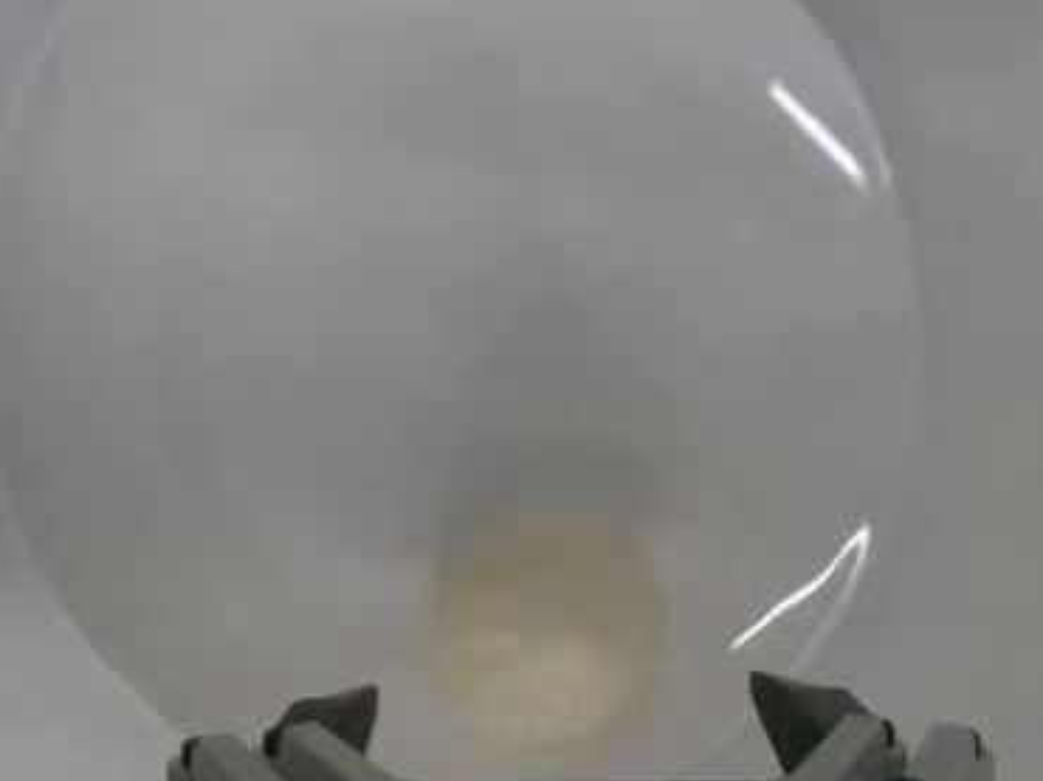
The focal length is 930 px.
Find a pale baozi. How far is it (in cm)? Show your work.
Location: (539, 621)
Opposite edges: (460, 714), (629, 544)
Apparent size = sqrt((629 - 460)^2 + (714 - 544)^2) = 240 px
Actual size ≈ 8.5 cm
Depth = focal length * actual size / apparent size = 930 * 8.5 / 240 = 32.9 cm
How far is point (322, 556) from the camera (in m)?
0.31
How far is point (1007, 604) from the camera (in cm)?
39.2
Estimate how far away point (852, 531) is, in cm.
35.4
